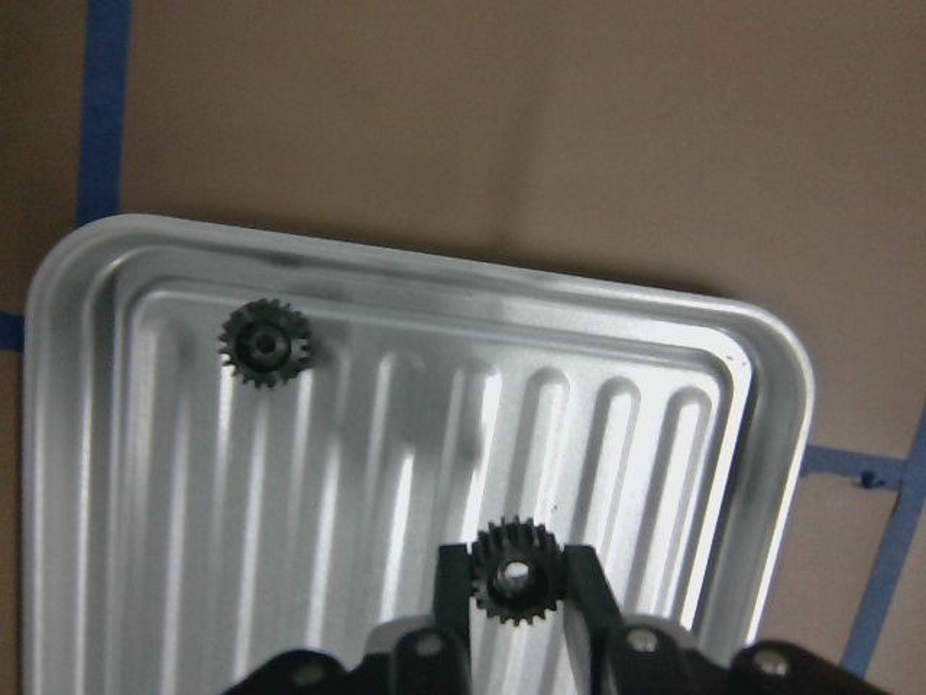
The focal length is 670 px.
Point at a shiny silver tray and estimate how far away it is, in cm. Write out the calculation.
Pixel: (754, 435)
Endpoints: (23, 455), (803, 455)
Apparent size = 803 - 23 = 780 px
Physical size ≈ 20.3 cm
Depth = focal length · physical size / apparent size = 670 · 20.3 / 780 = 17.4 cm
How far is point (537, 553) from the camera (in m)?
0.148
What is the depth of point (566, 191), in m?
0.176
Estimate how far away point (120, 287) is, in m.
0.169
